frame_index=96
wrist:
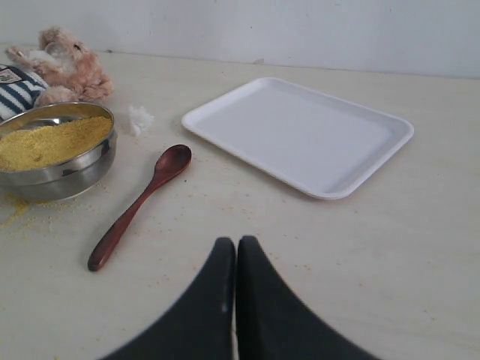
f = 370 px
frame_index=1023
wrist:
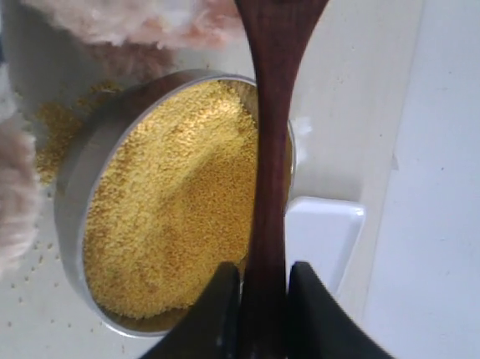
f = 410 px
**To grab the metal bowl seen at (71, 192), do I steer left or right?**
left

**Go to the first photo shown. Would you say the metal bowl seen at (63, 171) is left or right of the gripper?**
left

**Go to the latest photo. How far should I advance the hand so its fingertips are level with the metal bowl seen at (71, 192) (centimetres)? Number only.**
5.2

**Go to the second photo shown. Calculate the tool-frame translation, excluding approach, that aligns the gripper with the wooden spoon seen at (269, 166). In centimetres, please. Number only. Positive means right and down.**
0.1, -4.0

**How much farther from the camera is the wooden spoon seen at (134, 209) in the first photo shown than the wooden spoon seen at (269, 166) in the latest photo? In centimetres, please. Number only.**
27.1

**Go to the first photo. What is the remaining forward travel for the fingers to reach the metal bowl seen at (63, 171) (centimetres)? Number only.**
23.2

